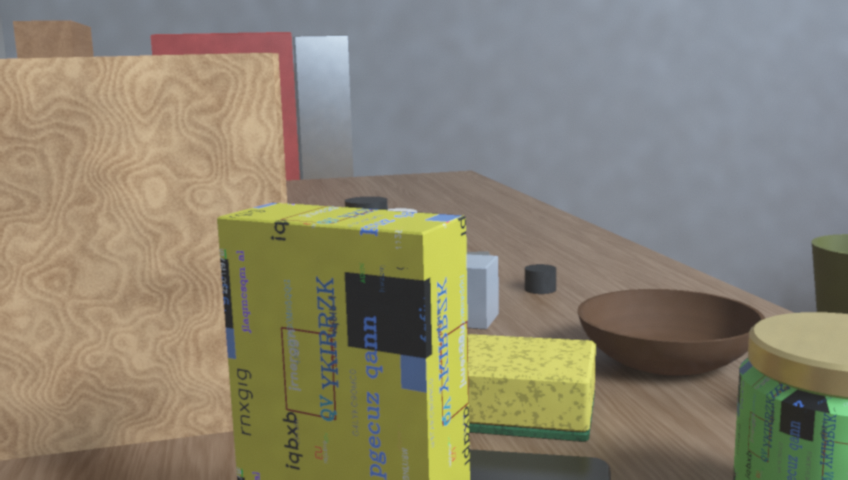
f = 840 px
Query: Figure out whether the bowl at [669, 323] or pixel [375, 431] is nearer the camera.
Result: pixel [375, 431]
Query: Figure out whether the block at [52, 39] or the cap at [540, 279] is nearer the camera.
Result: block
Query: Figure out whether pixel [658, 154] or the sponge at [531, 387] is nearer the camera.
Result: sponge at [531, 387]
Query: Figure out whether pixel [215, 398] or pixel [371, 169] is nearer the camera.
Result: pixel [215, 398]
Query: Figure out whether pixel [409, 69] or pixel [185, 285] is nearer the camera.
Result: pixel [185, 285]
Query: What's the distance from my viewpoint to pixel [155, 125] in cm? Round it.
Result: 49
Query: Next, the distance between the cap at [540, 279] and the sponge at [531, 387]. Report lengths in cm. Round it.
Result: 32
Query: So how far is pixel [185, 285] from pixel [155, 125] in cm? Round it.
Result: 10
